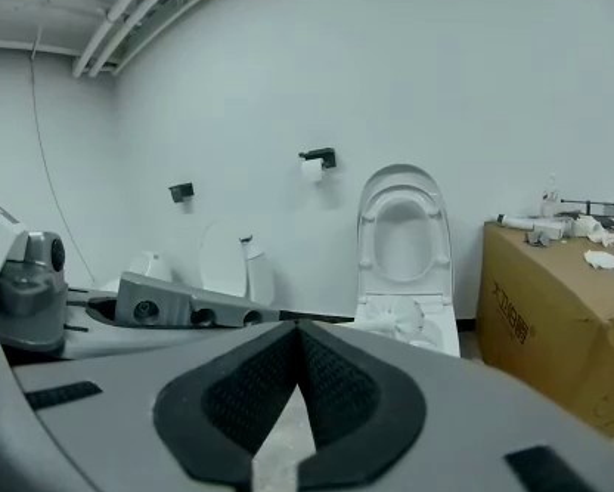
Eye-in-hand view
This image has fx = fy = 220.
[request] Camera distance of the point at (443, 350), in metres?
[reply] roughly 0.615 metres
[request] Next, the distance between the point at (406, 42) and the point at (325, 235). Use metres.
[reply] roughly 1.137 metres
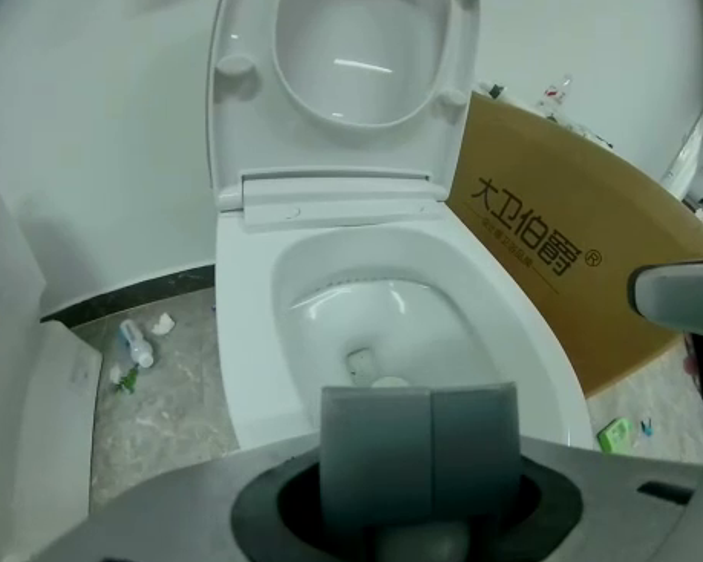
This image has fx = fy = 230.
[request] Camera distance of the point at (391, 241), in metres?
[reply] roughly 0.359 metres
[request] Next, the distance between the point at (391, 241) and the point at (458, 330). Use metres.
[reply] roughly 0.181 metres
